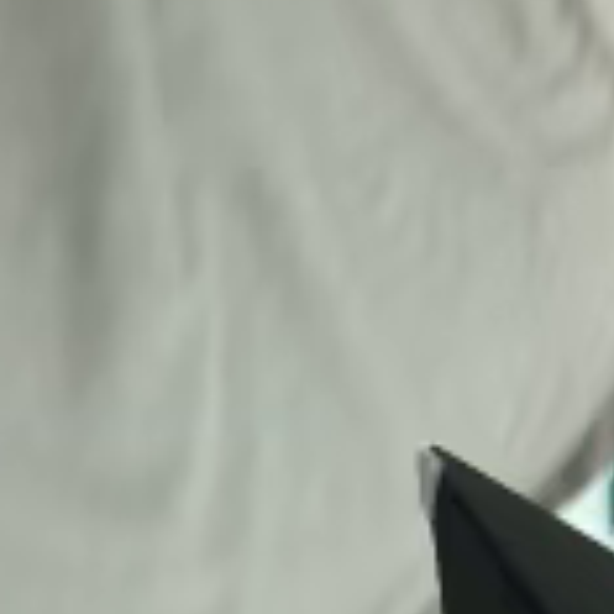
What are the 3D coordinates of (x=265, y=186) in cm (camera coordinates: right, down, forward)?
(-1.2, -3.3, 34.9)

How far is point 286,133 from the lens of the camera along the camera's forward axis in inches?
13.86

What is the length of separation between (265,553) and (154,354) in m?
0.083

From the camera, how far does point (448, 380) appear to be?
0.434 m

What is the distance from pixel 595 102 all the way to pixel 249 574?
22.1cm

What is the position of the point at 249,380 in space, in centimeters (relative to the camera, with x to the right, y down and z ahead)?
(-1.6, 2.1, 35.8)

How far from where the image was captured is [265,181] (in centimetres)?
34.9

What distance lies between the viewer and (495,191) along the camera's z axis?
1.426 feet

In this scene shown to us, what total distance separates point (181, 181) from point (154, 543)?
99 mm

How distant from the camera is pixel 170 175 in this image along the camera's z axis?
32.3 centimetres

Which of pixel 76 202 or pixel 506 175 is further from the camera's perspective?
pixel 506 175

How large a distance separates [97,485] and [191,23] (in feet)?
0.397

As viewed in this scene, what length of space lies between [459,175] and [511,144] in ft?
0.102

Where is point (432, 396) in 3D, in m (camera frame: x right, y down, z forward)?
(0.042, 0.030, 0.429)

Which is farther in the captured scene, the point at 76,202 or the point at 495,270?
the point at 495,270

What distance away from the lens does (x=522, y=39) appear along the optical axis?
430mm

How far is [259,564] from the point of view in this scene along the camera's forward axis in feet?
1.236

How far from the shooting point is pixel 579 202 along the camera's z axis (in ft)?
1.567

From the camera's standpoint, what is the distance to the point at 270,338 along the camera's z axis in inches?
14.26

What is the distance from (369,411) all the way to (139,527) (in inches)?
3.80
